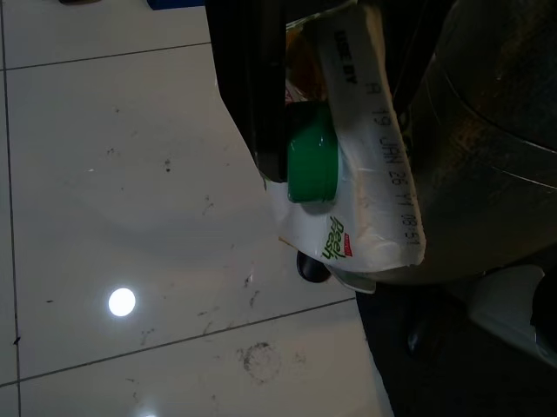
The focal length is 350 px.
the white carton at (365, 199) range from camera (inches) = 3.3
